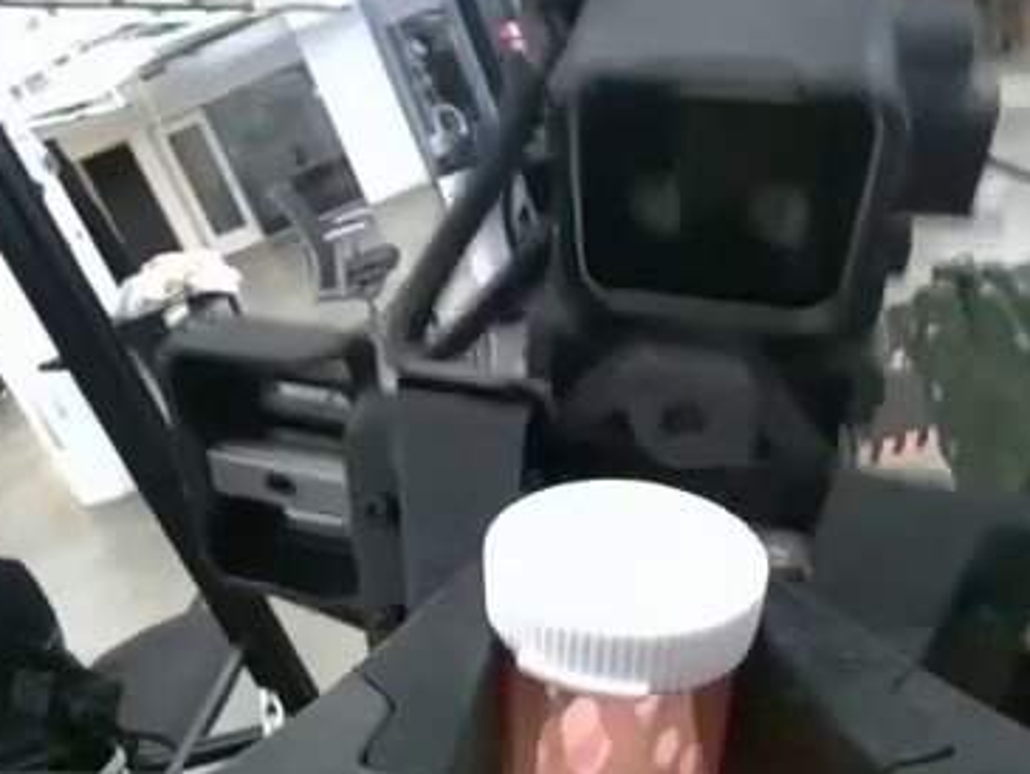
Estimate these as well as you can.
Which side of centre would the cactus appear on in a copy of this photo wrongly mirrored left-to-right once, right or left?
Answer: left
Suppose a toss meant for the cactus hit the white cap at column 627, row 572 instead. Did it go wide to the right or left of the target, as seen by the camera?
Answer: left
